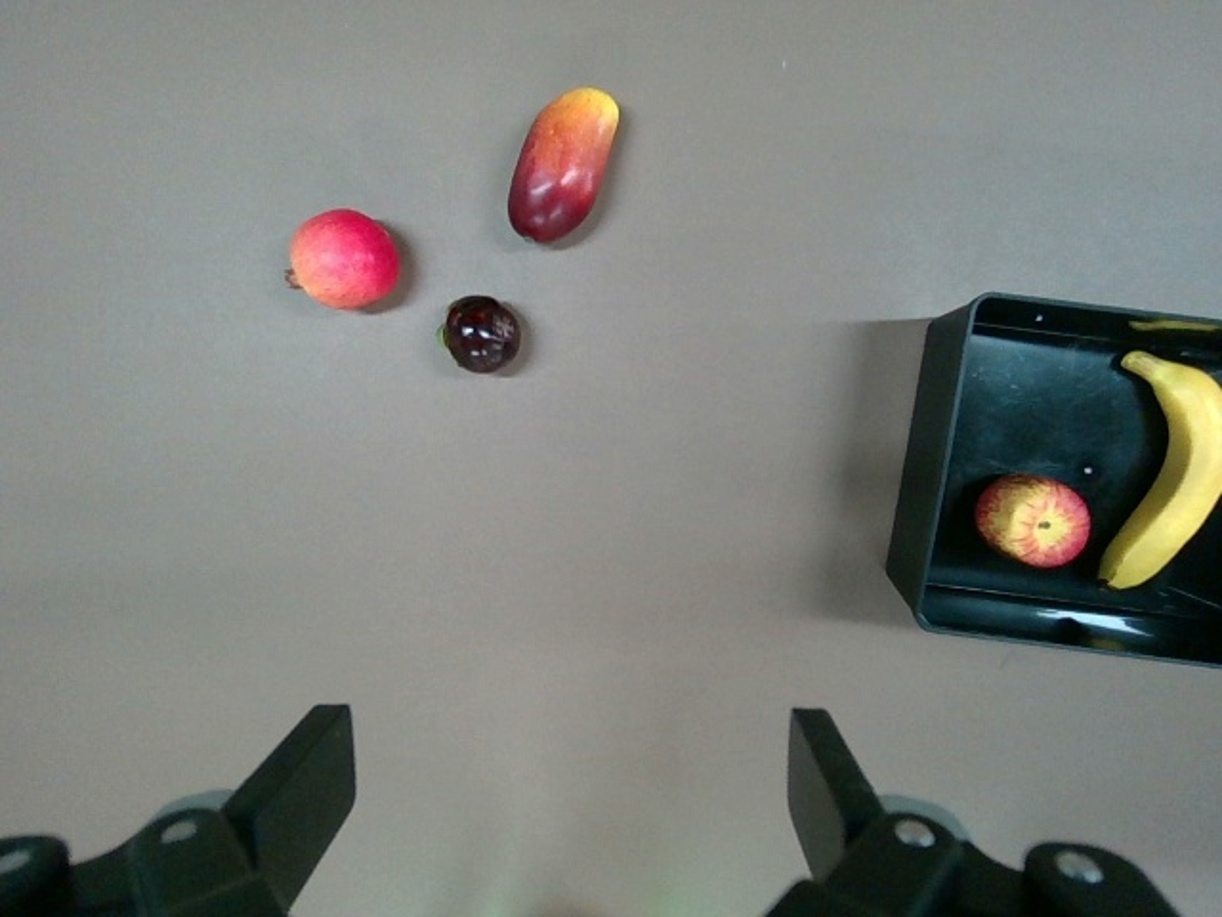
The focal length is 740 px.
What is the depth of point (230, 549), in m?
0.655
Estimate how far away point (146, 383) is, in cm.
63.8
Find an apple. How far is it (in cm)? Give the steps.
Position in the image: (1033, 516)
Edges: (1016, 558), (1050, 479)
Span in the image = √((1050 − 1016)² + (558 − 479)²) = 86 px
Real span ≈ 6.5 cm
Distance from the camera = focal length × real span / span in the image = 740 × 6.5 / 86 = 55.9 cm
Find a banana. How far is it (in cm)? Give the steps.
Position in the image: (1186, 491)
Edges: (1156, 574), (1178, 363)
Span in the image = √((1178 − 1156)² + (574 − 363)²) = 212 px
Real span ≈ 16.5 cm
Distance from the camera = focal length × real span / span in the image = 740 × 16.5 / 212 = 57.6 cm
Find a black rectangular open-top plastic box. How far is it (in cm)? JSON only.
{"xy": [1024, 390], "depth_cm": 60.3}
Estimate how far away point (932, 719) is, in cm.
64.5
